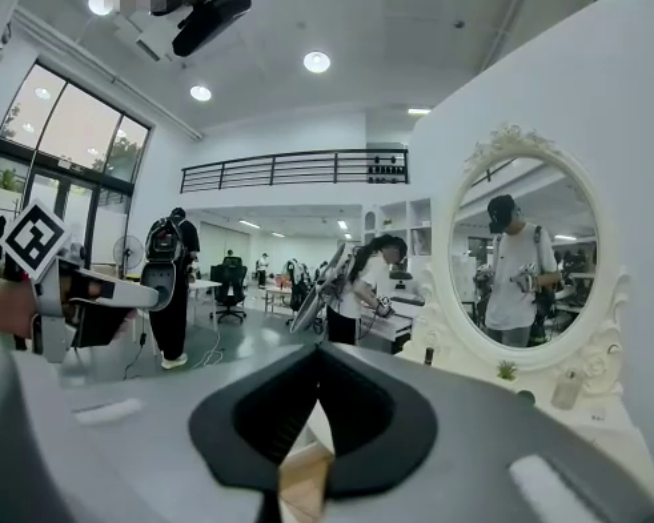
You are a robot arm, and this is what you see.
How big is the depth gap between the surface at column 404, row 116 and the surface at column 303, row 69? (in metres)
0.94 meters

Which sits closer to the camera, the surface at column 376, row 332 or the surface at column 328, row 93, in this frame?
The surface at column 376, row 332

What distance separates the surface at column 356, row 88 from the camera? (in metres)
3.67 meters

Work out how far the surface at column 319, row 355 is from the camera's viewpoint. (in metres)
0.10 meters

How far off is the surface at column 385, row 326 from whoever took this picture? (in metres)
1.61 meters

